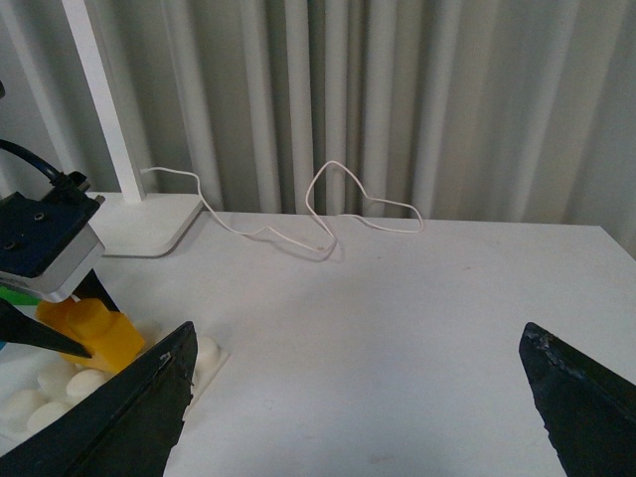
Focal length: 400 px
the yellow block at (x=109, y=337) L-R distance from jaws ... 16 cm left
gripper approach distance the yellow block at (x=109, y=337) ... 14 cm
